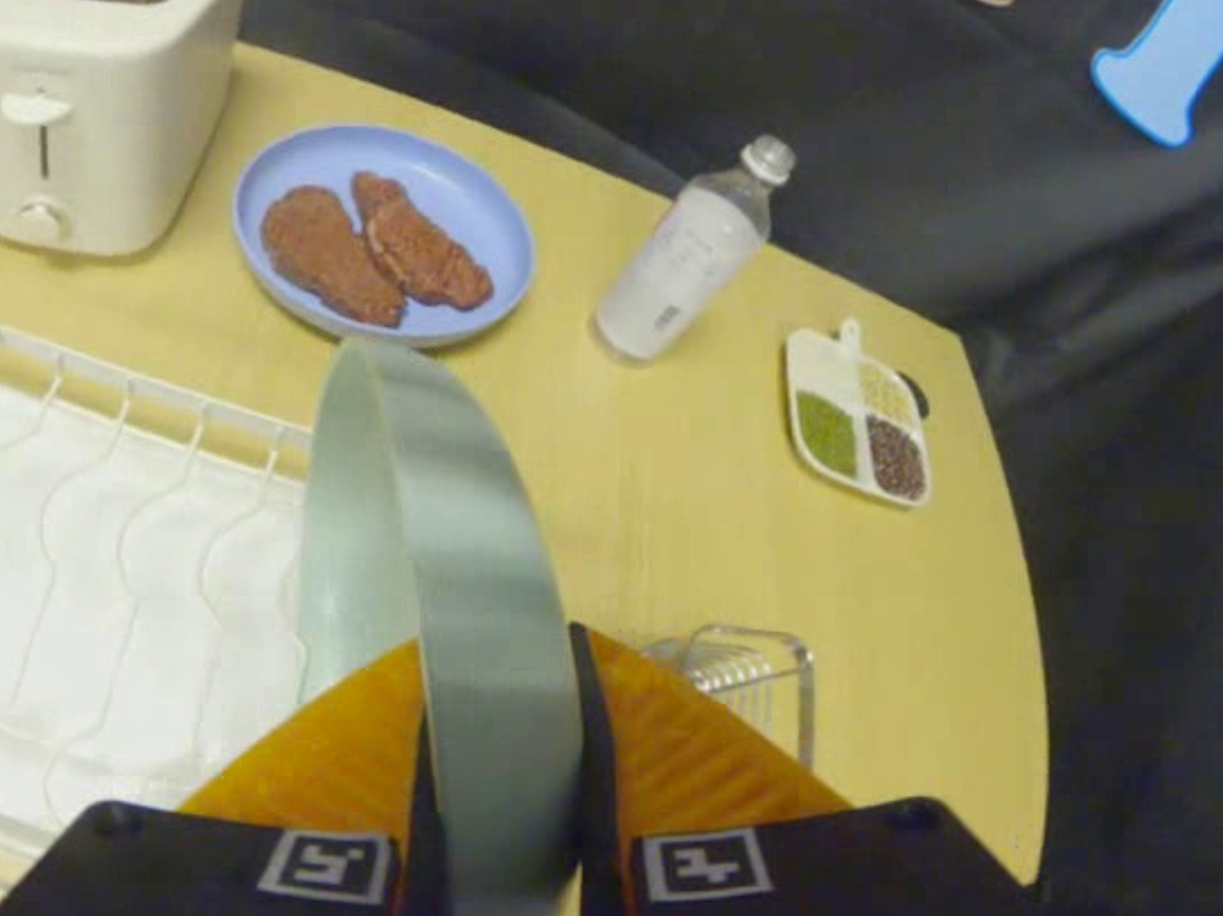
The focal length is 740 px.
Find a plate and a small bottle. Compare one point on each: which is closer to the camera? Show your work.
Plate: at (314, 159), depth ≈ 49.6 cm
Small bottle: at (716, 226), depth ≈ 40.8 cm
Comparison: 40.8 < 49.6
Closer to the camera: small bottle
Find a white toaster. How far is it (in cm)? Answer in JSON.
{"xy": [93, 73], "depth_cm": 28.3}
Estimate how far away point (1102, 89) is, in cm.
53.2
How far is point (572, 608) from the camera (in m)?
0.363
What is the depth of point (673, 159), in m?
0.740
